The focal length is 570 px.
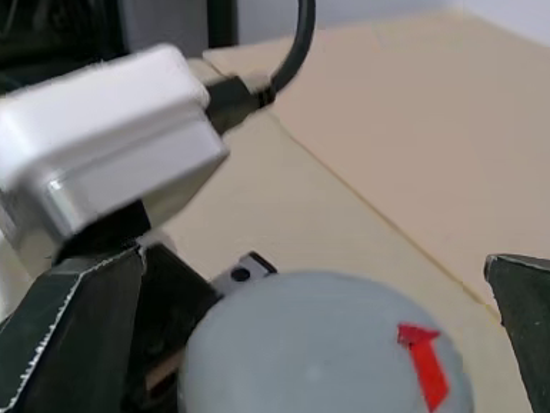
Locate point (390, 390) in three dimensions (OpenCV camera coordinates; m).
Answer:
(0.020, 0.032, 0.096)

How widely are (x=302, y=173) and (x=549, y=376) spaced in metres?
0.380

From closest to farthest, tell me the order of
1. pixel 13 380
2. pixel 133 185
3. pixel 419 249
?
pixel 13 380 → pixel 133 185 → pixel 419 249

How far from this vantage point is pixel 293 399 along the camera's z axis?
0.094m

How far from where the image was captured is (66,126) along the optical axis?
10.6 cm

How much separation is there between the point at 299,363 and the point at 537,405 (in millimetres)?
38

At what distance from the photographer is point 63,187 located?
0.342ft

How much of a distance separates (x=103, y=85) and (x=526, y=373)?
0.307 feet

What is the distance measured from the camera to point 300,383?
9.6cm

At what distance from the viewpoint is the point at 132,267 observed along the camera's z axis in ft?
0.301

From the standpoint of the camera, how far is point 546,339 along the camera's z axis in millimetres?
84

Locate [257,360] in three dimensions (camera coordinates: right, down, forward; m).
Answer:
(-0.003, 0.027, 0.099)

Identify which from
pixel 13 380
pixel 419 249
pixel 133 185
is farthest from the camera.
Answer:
pixel 419 249

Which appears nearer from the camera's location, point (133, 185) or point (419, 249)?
point (133, 185)

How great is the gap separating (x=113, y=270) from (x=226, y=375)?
1.11 inches

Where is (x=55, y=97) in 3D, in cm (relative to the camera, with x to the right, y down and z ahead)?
(-4.3, -2.1, 10.9)

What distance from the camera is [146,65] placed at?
12.0 cm

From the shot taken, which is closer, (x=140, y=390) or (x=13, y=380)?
(x=13, y=380)

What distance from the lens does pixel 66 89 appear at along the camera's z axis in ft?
0.364

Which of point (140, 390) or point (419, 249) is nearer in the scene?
point (140, 390)

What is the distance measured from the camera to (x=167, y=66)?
4.79 inches
